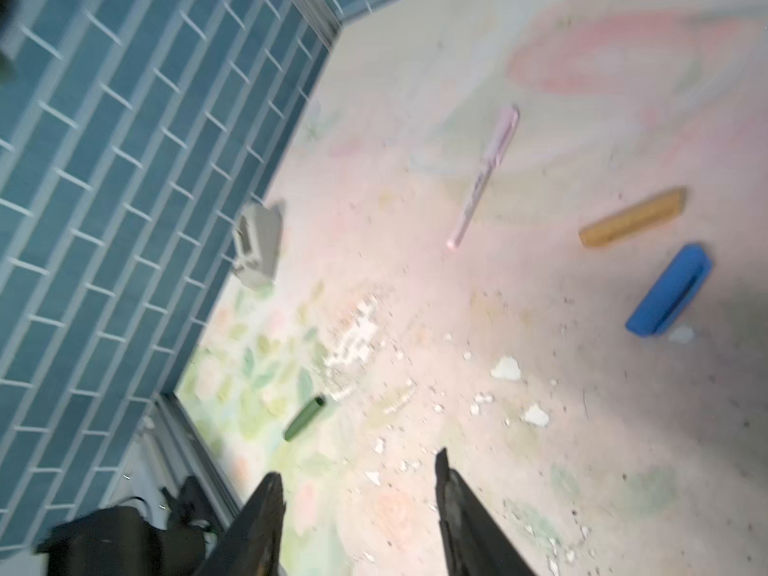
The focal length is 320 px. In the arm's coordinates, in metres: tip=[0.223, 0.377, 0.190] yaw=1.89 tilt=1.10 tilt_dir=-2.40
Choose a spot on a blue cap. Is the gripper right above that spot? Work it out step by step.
Blue cap: pixel (669, 288)
Where the gripper would land: (517, 483)
Error right in the picture ≈ 0.112 m
Error up in the picture ≈ 0.098 m
Picture right, in the arm's axes = (cos(yaw), sin(yaw)) = (cos(1.89), sin(1.89)) = (-0.314, 0.949)
Picture up, in the arm's axes = (-sin(yaw), cos(yaw)) = (-0.949, -0.314)
Move = error right * picture right + error up * picture up = 0.112 * (-0.314, 0.949) + 0.098 * (-0.949, -0.314) = (-0.128, 0.076) m
New position = tip + move = (0.223, 0.377) + (-0.128, 0.076) = (0.095, 0.453) m
Distance to move = sqrt((-0.128)^2 + 0.076^2) = 0.149 m
Lined up (within 0.02 m)? 0.149 >= 0.02, so no
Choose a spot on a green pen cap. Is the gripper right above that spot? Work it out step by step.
Green pen cap: pixel (306, 418)
Where the gripper would land: (517, 483)
Error right in the picture ≈ -0.197 m
Error up in the picture ≈ 0.058 m
Picture right, in the arm's axes = (cos(yaw), sin(yaw)) = (cos(1.89), sin(1.89)) = (-0.314, 0.949)
Picture up, in the arm's axes = (-sin(yaw), cos(yaw)) = (-0.949, -0.314)
Move = error right * picture right + error up * picture up = -0.197 * (-0.314, 0.949) + 0.058 * (-0.949, -0.314) = (0.007, -0.205) m
New position = tip + move = (0.223, 0.377) + (0.007, -0.205) = (0.230, 0.172) m
Distance to move = sqrt(0.007^2 + (-0.205)^2) = 0.205 m
Lined up (within 0.02 m)? 0.205 >= 0.02, so no
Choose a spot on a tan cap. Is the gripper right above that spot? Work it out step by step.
Tan cap: pixel (633, 216)
Where the gripper would land: (517, 483)
Error right in the picture ≈ 0.112 m
Error up in the picture ≈ 0.150 m
Picture right, in the arm's axes = (cos(yaw), sin(yaw)) = (cos(1.89), sin(1.89)) = (-0.314, 0.949)
Picture up, in the arm's axes = (-sin(yaw), cos(yaw)) = (-0.949, -0.314)
Move = error right * picture right + error up * picture up = 0.112 * (-0.314, 0.949) + 0.150 * (-0.949, -0.314) = (-0.178, 0.059) m
New position = tip + move = (0.223, 0.377) + (-0.178, 0.059) = (0.045, 0.436) m
Distance to move = sqrt((-0.178)^2 + 0.059^2) = 0.188 m
Lined up (within 0.02 m)? 0.188 >= 0.02, so no
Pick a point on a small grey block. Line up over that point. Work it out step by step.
Small grey block: pixel (258, 244)
Where the gripper would land: (517, 483)
Error right in the picture ≈ -0.286 m
Error up in the picture ≈ 0.295 m
Picture right, in the arm's axes = (cos(yaw), sin(yaw)) = (cos(1.89), sin(1.89)) = (-0.314, 0.949)
Picture up, in the arm's axes = (-sin(yaw), cos(yaw)) = (-0.949, -0.314)
Move = error right * picture right + error up * picture up = -0.286 * (-0.314, 0.949) + 0.295 * (-0.949, -0.314) = (-0.190, -0.364) m
New position = tip + move = (0.223, 0.377) + (-0.190, -0.364) = (0.033, 0.013) m
Distance to move = sqrt((-0.190)^2 + (-0.364)^2) = 0.411 m
Lined up already (within 0.02 m)? 0.411 >= 0.02, so no
